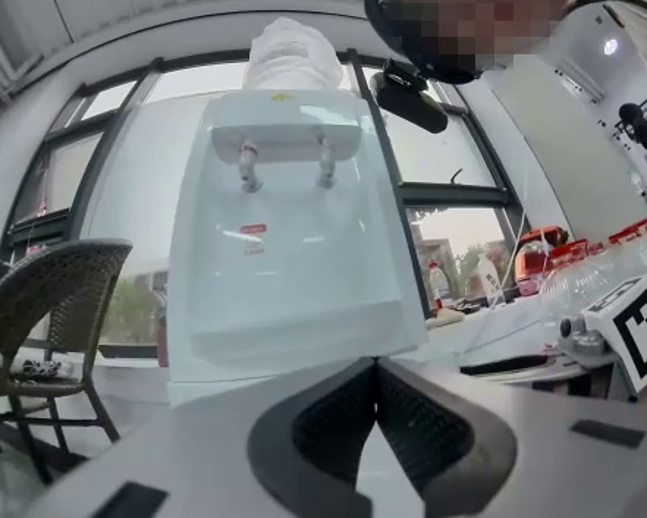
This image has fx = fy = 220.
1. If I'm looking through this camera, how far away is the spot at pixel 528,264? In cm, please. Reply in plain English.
The distance from the camera to the spot at pixel 528,264 is 78.0 cm.
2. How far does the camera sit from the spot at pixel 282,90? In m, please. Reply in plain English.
The z-distance from the camera to the spot at pixel 282,90 is 0.341 m.
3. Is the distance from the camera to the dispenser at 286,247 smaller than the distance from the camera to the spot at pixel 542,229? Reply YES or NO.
YES
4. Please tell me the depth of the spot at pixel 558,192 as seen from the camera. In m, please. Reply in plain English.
From the lens, the spot at pixel 558,192 is about 0.772 m away.
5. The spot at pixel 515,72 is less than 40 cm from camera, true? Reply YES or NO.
NO
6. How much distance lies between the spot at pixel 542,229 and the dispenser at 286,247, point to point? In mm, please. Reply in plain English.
The Euclidean distance from the spot at pixel 542,229 to the dispenser at 286,247 measures 1347 mm.
